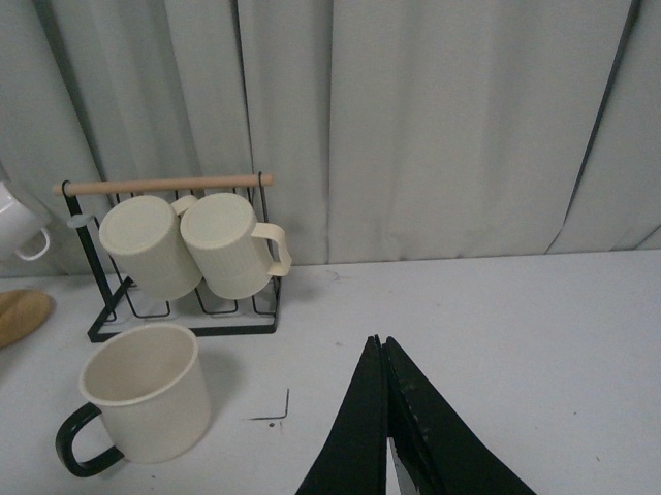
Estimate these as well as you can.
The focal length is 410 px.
Q: What is the depth value of the spot at pixel (92, 156)? Answer in centimeters.
A: It's roughly 51.3 cm from the lens.
Q: Distance from camera to the spot at pixel (87, 74) minus distance to the spot at pixel (148, 333): what is it? Answer in centimeters.
A: That's about 9.2 cm.
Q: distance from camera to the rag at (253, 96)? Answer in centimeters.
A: I don't see any rag in this image.
Q: Need to know if the spot at pixel (445, 376) is further from the camera than the cup at (146, 397). Write 1 for yes and 0 for no.
A: 1
